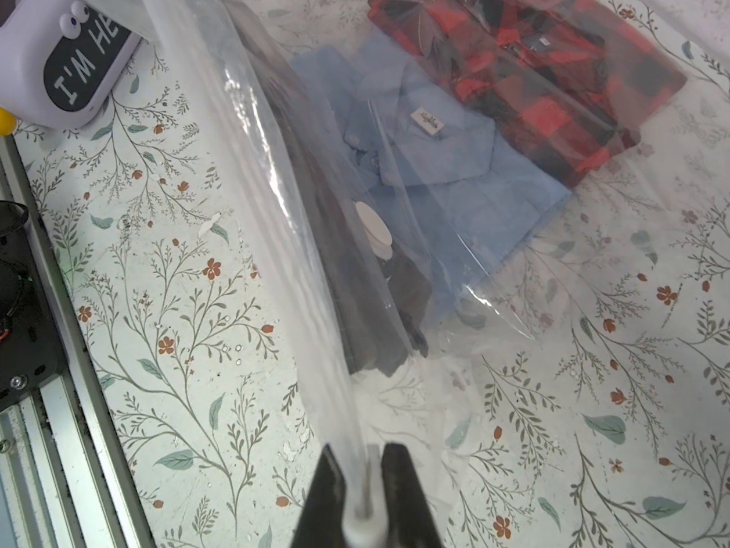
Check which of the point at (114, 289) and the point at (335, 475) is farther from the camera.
The point at (114, 289).
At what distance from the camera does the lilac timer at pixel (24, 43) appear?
359 mm.
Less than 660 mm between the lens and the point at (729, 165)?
Yes.
